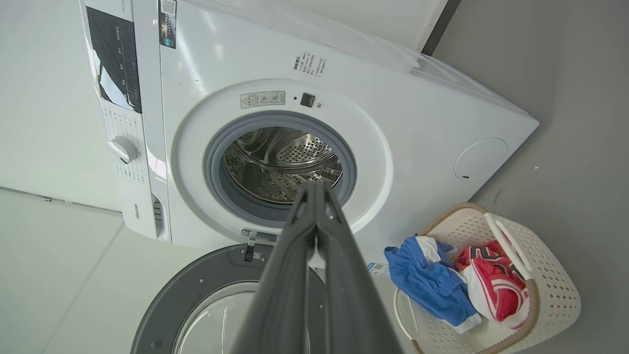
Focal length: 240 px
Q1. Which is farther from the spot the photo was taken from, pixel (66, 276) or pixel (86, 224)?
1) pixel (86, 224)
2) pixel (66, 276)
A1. 1)

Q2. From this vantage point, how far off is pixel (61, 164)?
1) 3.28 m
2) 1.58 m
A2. 2)

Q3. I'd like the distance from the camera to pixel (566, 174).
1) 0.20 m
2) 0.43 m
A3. 2)

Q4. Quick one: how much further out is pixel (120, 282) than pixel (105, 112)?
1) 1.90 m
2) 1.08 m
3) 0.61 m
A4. 2)

